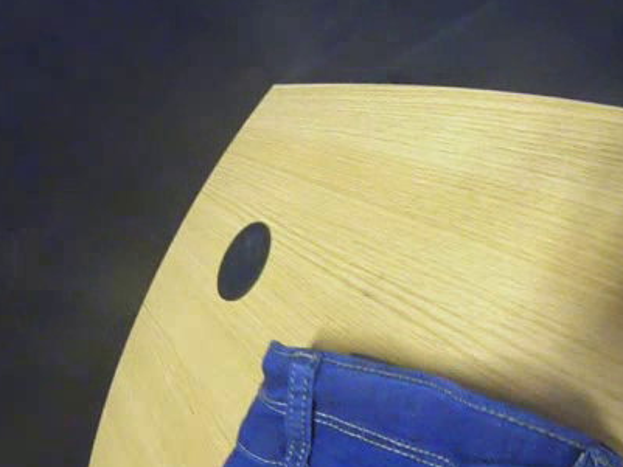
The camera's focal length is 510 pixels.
the depth at pixel <432, 286>?
[a] 33.9 cm
[b] 61.4 cm
[c] 111.1 cm
[d] 18.7 cm
d
Pixel <496, 233> vs pixel <297, 5>, which is nearer the lens?
[a] pixel <297, 5>
[b] pixel <496, 233>
b
Checking: how far is pixel <505, 138> from my camera right now?
[a] 19.9 cm
[b] 33.7 cm
[c] 57.0 cm
[d] 96.5 cm
a
How far is pixel <505, 138> to pixel <437, 275>?
[a] 5.1 cm
[b] 7.4 cm
[c] 10.7 cm
[d] 3.5 cm
b
Next: pixel <151, 62> or pixel <424, 61>, which is closer to the camera?
[a] pixel <424, 61>
[b] pixel <151, 62>
b
